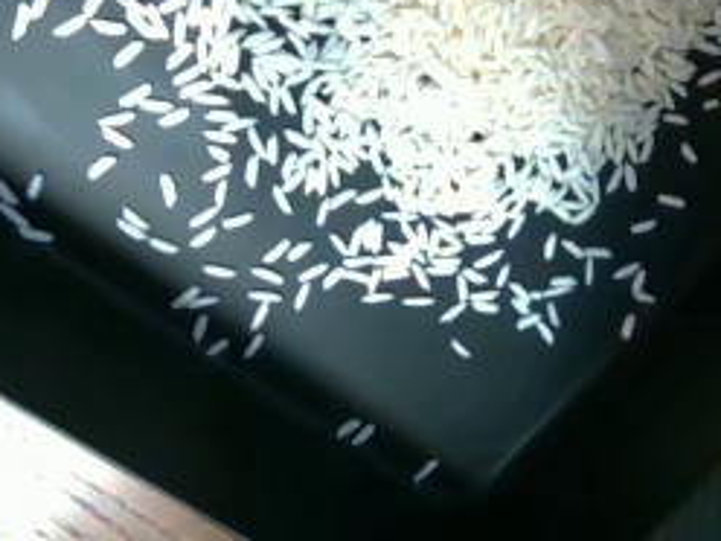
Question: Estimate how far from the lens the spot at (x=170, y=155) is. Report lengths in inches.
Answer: It's about 7.5 in away.

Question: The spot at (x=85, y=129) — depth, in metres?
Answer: Approximately 0.187 m.

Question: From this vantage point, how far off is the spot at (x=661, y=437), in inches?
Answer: The spot at (x=661, y=437) sits about 8.0 in away.

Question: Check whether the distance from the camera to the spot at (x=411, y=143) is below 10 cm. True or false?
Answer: False

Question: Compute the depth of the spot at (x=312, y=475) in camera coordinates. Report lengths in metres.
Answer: That's 0.208 m.

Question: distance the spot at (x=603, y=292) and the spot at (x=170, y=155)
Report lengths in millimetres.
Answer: 99 mm or so.

